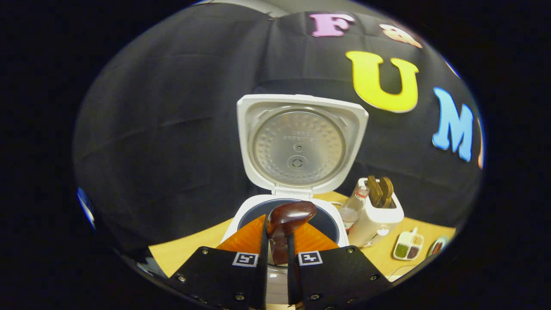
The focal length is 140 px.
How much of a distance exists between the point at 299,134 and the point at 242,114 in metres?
0.113

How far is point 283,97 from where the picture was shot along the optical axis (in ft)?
0.696

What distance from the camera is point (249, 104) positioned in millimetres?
220

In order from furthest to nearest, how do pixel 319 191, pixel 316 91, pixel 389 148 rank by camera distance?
pixel 316 91 → pixel 389 148 → pixel 319 191

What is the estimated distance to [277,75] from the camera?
625 millimetres

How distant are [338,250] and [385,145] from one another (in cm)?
56.5

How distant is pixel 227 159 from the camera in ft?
2.868

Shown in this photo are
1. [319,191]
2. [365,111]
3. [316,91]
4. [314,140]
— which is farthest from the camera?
[316,91]

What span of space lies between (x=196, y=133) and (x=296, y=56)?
0.727m

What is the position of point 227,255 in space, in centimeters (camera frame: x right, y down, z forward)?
(-3.1, 7.1, 6.2)

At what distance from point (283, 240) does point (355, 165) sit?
561mm

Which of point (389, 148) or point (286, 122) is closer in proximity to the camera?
point (286, 122)

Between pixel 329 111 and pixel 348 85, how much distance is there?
0.395 m

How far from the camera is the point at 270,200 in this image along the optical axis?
31.5 cm

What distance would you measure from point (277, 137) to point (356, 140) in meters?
0.155

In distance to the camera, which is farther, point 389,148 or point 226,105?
point 226,105

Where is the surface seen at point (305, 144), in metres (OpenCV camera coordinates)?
(0.058, -0.028, 0.267)

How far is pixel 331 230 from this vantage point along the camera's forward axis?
22.4 cm

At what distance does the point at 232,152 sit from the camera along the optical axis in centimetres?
89.7

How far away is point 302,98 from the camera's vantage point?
209mm

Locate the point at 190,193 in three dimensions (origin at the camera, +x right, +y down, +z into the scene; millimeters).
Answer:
(-510, 248, 684)

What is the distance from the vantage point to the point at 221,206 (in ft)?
2.759
